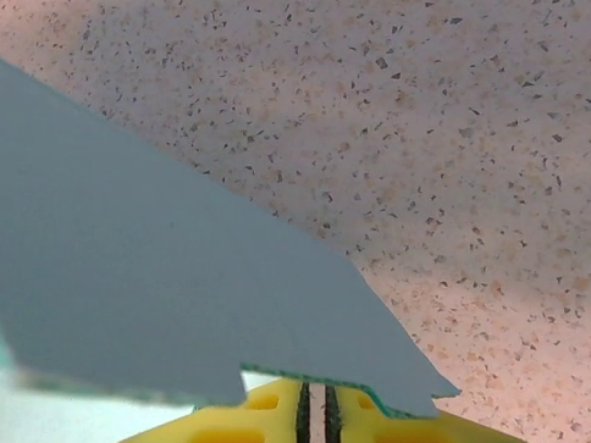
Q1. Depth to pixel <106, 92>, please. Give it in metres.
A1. 0.23 m

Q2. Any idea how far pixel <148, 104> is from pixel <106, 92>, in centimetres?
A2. 3 cm

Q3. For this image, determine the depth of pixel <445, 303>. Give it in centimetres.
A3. 16 cm

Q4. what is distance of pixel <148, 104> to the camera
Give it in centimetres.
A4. 22 cm

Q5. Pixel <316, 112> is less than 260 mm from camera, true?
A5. yes

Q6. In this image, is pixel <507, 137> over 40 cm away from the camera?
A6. no

